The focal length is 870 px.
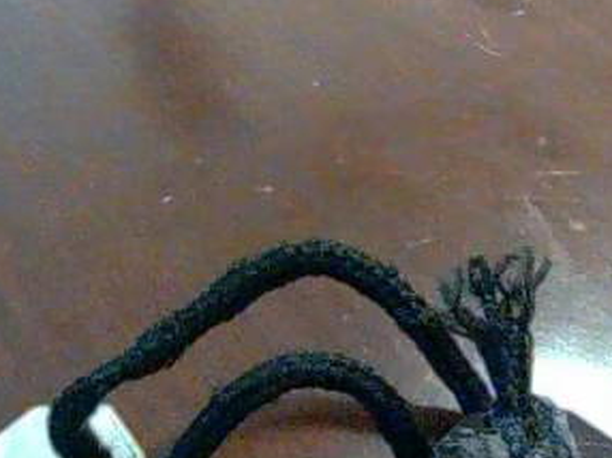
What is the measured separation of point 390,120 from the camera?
0.18 m

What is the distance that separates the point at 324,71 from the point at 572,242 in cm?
7.0

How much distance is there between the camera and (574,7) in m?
0.21

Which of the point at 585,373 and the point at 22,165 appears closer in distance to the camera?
the point at 585,373

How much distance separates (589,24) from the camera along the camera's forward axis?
208 mm

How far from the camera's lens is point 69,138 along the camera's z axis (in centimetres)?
17.7

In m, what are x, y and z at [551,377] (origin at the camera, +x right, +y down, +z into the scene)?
(0.037, 0.022, 0.124)

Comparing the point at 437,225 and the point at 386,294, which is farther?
the point at 437,225

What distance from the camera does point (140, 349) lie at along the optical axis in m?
0.12

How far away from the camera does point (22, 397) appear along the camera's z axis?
0.424 feet

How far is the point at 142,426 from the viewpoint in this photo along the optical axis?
0.12 metres

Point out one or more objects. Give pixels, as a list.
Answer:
- cord (268, 272)

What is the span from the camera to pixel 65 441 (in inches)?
4.58

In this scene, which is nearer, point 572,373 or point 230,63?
point 572,373

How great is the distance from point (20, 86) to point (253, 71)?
0.05 metres

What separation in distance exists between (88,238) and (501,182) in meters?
0.07

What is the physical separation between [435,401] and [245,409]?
28 mm

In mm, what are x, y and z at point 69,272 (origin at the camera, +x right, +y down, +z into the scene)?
(-38, 8, 149)
